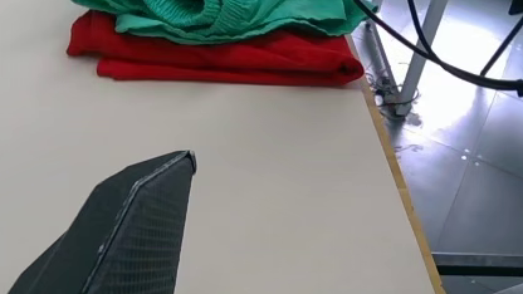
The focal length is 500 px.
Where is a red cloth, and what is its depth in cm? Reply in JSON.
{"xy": [280, 57], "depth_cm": 38.8}
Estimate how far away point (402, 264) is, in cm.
26.7
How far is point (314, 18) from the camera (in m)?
0.41
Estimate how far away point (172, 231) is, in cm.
8.7
